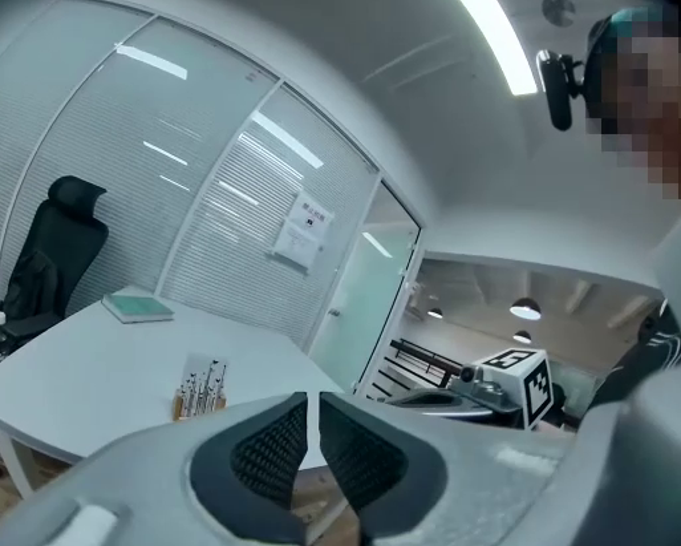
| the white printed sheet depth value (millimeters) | 1411 |
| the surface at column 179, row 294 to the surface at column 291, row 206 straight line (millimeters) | 913 |
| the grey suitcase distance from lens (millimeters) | not in this picture |
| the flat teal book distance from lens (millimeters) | 537 |
